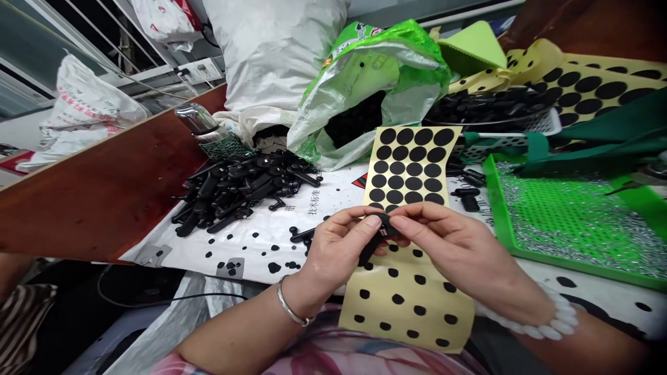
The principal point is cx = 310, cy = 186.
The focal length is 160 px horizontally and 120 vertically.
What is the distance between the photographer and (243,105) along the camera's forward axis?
478 mm

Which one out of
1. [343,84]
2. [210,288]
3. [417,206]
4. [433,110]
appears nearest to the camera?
[417,206]

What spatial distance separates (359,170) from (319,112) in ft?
0.651

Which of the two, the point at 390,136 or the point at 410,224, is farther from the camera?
the point at 390,136

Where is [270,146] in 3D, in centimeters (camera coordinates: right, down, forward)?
(-14.5, -19.2, 59.0)

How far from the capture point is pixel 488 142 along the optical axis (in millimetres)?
308

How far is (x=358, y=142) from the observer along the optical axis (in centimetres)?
36.4

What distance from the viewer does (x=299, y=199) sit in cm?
37.3

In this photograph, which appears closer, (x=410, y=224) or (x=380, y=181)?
(x=410, y=224)

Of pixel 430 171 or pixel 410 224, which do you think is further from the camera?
pixel 430 171

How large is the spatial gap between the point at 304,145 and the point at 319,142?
8.6cm

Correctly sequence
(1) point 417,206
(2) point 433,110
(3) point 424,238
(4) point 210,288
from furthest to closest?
(2) point 433,110
(4) point 210,288
(1) point 417,206
(3) point 424,238

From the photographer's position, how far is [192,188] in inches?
13.82

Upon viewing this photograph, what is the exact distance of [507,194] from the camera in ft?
0.886

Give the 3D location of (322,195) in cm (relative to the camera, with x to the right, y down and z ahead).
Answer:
(2.9, 2.7, 36.7)

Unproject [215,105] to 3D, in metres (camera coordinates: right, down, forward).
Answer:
(-0.316, -0.361, 0.542)

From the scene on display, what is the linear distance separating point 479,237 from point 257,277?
0.296m

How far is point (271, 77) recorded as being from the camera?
420 mm

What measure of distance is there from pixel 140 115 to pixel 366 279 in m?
1.187

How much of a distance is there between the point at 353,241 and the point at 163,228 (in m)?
0.450

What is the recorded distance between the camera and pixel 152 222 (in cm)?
36.9

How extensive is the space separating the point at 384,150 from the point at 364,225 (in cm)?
26.1

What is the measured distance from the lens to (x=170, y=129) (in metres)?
0.411
